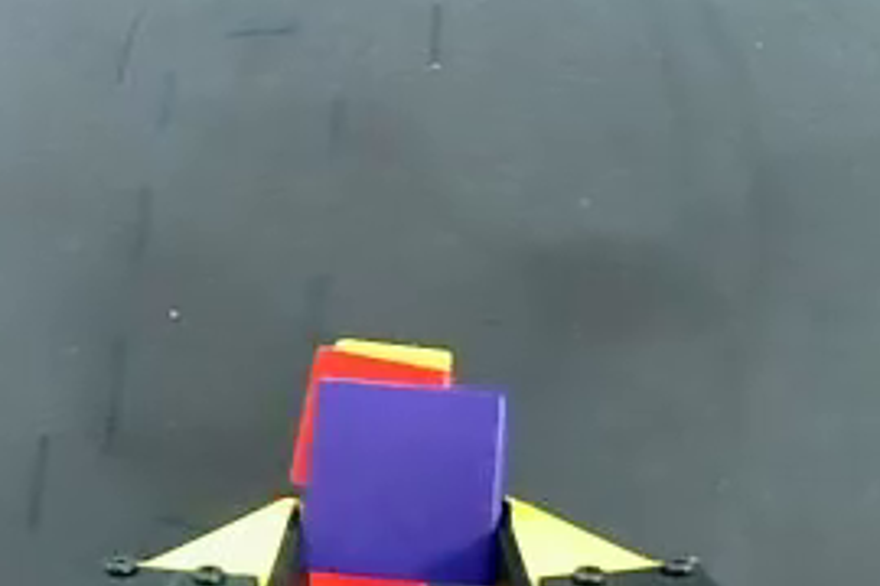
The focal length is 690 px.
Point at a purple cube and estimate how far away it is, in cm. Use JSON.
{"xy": [405, 480], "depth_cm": 10.0}
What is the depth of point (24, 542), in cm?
24.3
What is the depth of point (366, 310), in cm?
27.7
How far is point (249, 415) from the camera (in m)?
0.263
